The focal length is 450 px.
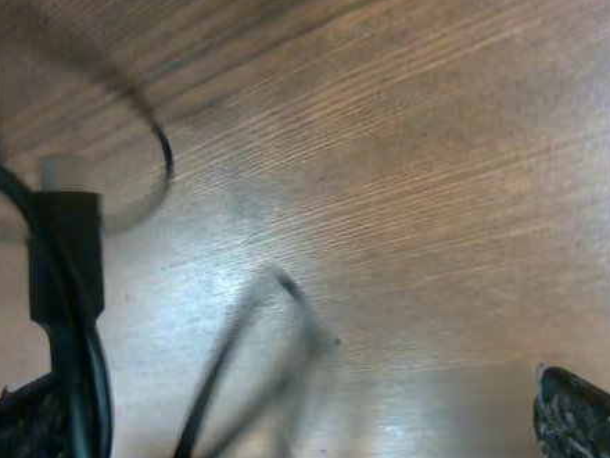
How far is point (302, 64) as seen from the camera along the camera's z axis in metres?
0.169

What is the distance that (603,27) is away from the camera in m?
0.133

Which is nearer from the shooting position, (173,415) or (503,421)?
(503,421)

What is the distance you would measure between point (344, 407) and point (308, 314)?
0.082 m

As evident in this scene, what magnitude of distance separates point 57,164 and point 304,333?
16.1 cm

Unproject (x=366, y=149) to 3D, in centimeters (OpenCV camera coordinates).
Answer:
(2.5, -3.2, 18.1)

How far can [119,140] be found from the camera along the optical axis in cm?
21.8

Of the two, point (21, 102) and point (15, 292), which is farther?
point (15, 292)

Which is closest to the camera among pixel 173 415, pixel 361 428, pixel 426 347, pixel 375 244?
pixel 375 244

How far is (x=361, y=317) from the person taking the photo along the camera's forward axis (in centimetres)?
23.8

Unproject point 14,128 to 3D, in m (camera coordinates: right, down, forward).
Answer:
(-0.149, -0.052, 0.234)

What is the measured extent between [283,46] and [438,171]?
77mm

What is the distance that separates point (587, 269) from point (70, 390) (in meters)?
0.188

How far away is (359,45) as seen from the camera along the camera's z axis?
159 millimetres

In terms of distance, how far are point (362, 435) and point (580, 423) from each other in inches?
9.74

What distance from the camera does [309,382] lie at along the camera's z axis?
0.932 feet

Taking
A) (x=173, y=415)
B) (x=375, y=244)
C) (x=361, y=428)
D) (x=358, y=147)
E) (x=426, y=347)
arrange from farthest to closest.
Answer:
1. (x=173, y=415)
2. (x=361, y=428)
3. (x=426, y=347)
4. (x=375, y=244)
5. (x=358, y=147)

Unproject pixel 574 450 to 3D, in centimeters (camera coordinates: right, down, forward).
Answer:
(4.9, 4.0, 8.0)

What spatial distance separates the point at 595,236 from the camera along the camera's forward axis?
172 mm

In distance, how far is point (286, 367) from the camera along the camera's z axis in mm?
282

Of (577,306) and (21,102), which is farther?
(21,102)

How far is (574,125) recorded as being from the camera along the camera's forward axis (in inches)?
5.97

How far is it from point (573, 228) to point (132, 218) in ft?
0.697
